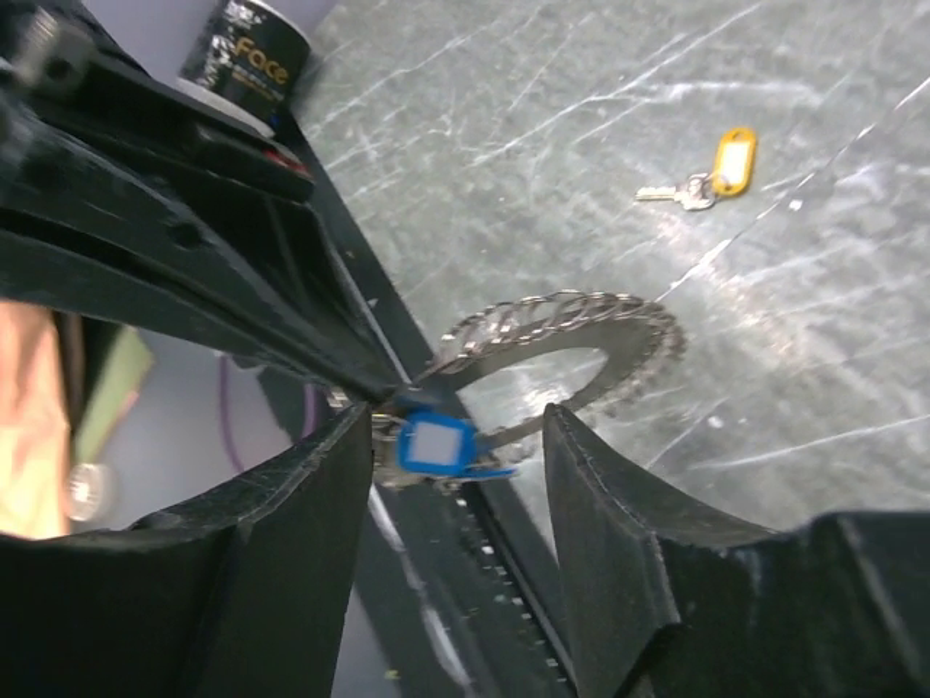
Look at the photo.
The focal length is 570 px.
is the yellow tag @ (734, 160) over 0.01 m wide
yep
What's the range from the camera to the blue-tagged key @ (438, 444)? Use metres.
about 0.204 m
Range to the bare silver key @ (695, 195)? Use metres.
about 0.380 m
